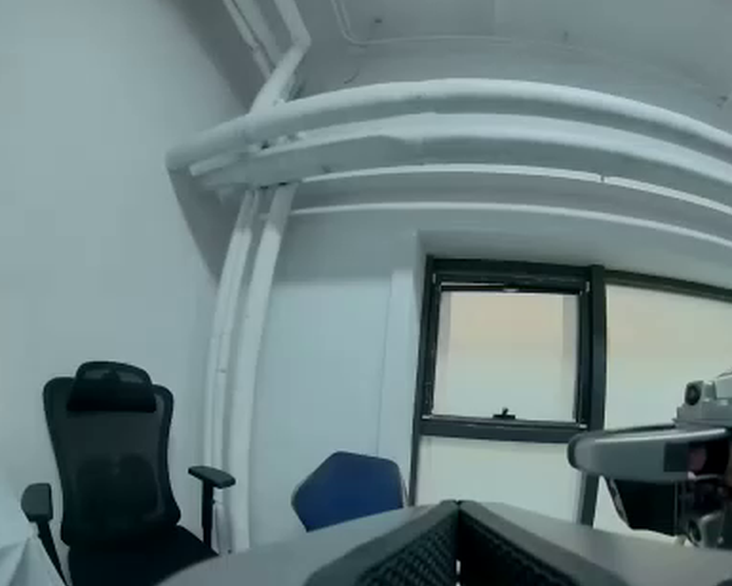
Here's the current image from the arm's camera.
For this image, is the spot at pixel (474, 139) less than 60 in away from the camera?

Yep

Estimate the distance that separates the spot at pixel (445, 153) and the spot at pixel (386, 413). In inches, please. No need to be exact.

I'd say 42 in.

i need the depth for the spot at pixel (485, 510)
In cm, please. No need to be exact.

Close to 8 cm.

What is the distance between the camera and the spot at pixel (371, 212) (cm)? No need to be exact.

About 146 cm.

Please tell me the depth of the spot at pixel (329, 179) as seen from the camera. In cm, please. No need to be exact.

It's about 147 cm away.

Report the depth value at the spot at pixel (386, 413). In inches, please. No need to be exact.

Estimated at 44 in.

